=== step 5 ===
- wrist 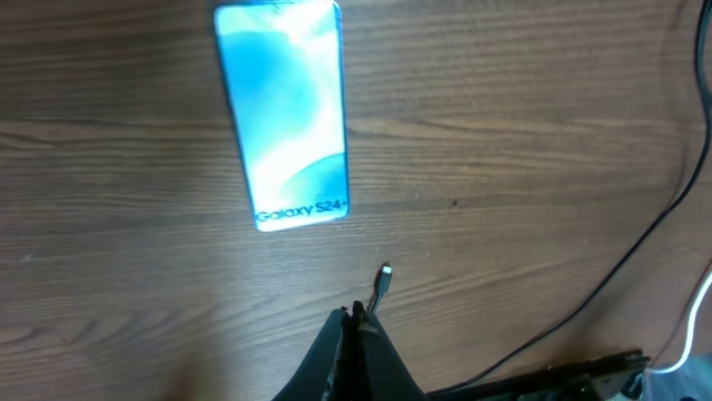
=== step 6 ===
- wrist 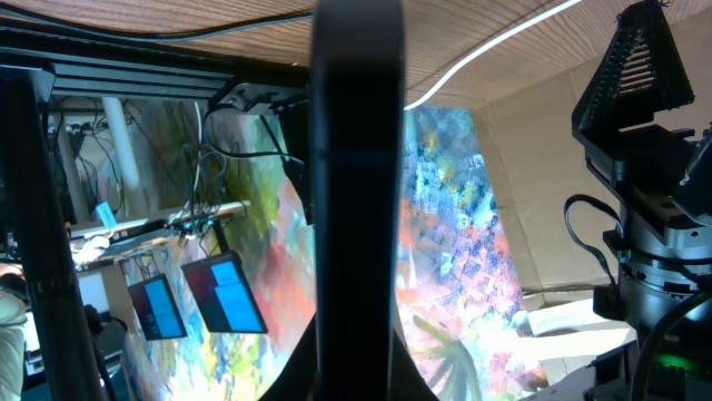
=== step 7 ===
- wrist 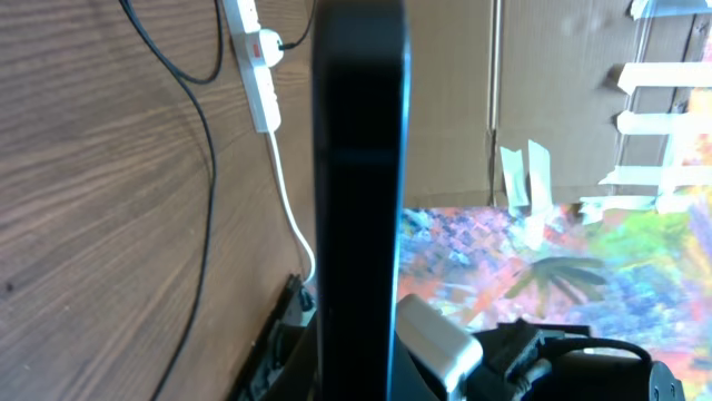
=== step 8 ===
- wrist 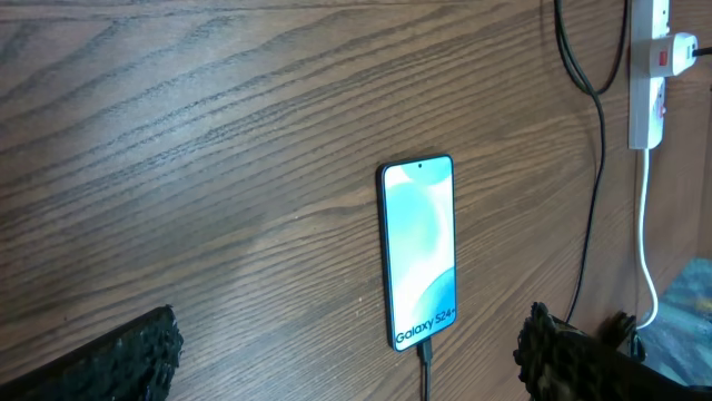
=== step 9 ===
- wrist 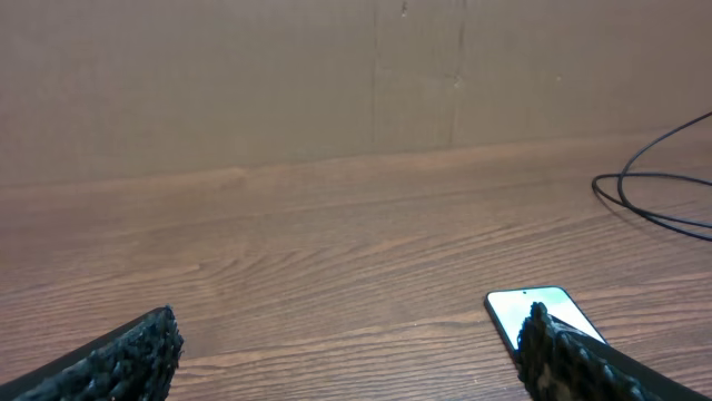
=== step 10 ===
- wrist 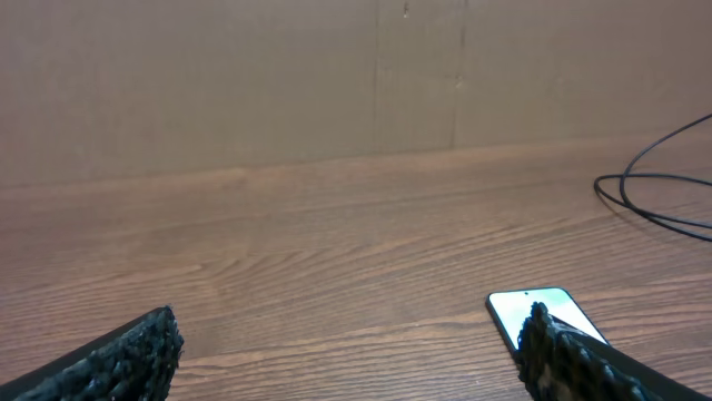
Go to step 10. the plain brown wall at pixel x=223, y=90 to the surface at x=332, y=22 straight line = 19.5 cm
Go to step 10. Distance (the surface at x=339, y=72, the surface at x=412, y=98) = 13.0 cm
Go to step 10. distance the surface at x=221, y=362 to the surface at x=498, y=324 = 22.9 cm
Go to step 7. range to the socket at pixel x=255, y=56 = 51.4 cm
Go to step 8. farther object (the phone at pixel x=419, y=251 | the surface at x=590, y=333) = The surface at x=590, y=333
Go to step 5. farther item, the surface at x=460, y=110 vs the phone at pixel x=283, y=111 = The surface at x=460, y=110
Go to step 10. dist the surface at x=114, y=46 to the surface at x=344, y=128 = 35.0 cm
